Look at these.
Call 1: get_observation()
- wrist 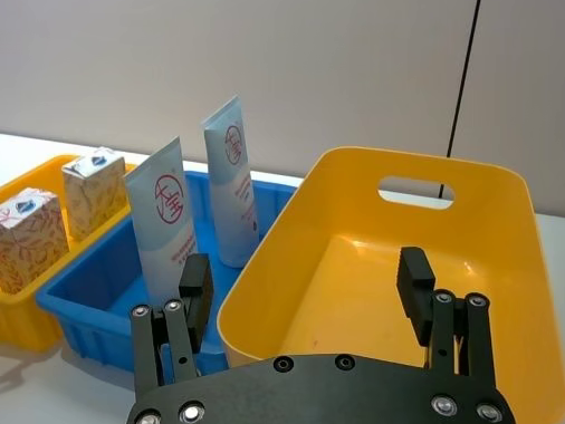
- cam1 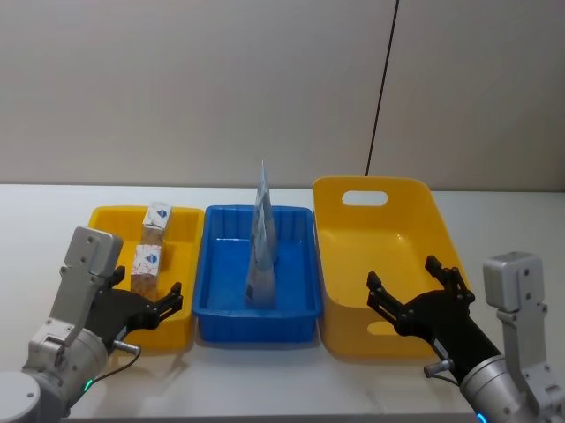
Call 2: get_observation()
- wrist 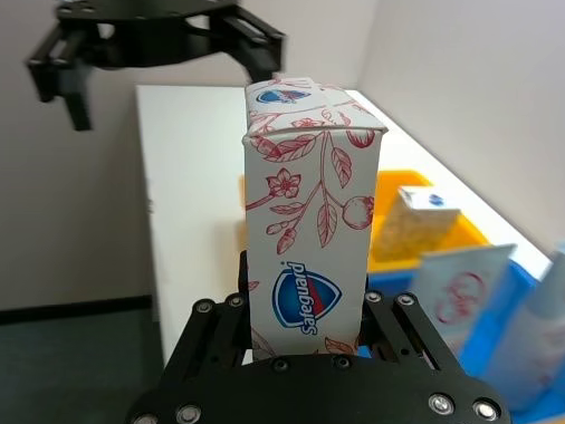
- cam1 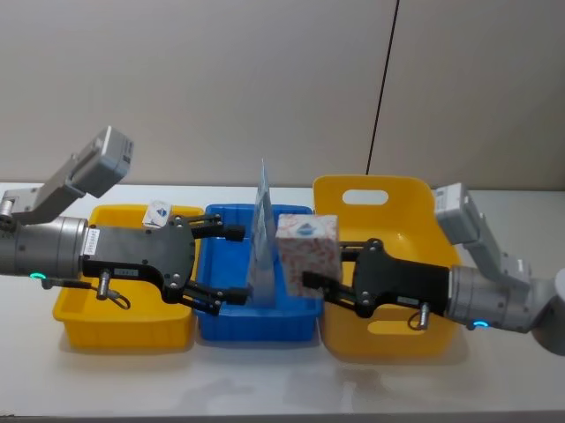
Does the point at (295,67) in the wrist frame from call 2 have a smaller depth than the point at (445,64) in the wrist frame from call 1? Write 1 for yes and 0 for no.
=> 0
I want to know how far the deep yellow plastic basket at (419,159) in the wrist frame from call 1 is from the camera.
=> 0.448 m.
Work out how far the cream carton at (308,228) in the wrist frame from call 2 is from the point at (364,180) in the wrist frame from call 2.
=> 0.021 m.
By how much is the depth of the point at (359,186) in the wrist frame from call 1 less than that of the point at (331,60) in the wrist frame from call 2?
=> 0.462 m.
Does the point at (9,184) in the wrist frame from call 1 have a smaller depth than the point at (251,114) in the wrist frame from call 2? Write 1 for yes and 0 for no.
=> 0
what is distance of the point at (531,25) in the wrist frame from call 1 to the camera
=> 0.494 m.
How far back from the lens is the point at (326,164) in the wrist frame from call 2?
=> 0.121 m.
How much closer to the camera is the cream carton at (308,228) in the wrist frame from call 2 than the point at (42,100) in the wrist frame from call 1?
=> 0.616 m.
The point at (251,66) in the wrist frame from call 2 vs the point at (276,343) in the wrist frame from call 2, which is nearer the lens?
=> The point at (276,343) in the wrist frame from call 2.
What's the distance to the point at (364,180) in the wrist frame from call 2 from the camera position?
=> 0.124 m.
